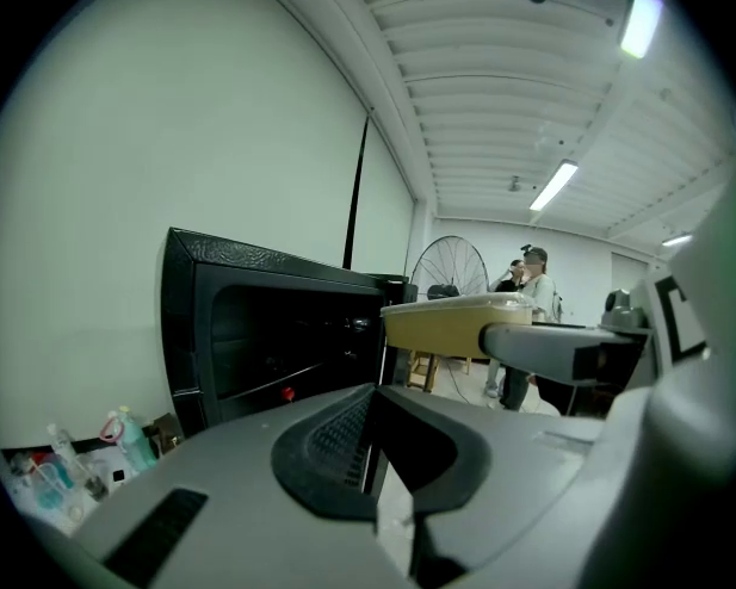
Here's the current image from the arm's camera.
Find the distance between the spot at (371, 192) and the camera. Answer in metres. about 1.47 m
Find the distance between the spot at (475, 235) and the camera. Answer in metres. about 3.25 m
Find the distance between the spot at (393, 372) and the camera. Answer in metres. about 0.39 m
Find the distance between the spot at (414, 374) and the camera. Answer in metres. about 1.98 m
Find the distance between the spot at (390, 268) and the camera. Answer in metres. about 2.12 m
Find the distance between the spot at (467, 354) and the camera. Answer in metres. about 0.12 m
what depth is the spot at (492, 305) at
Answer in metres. about 0.11 m
